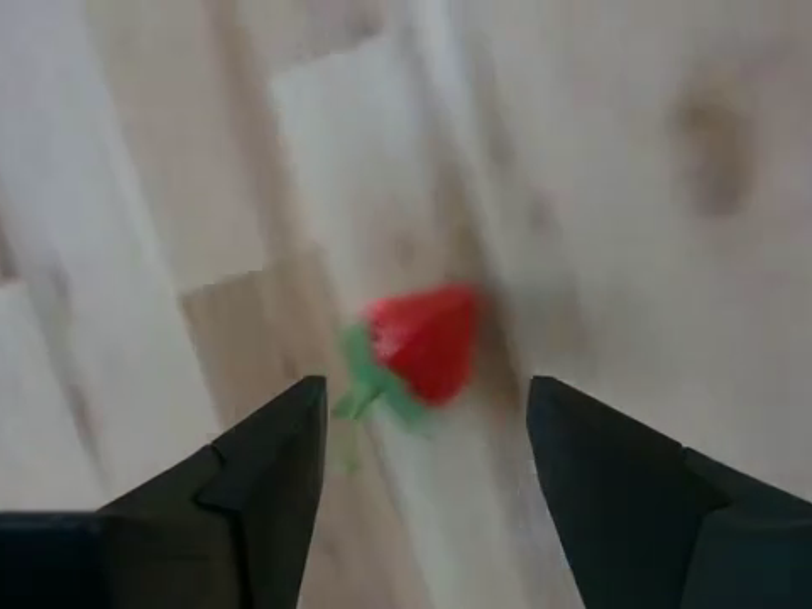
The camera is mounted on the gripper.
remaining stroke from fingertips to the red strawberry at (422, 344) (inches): 1.3
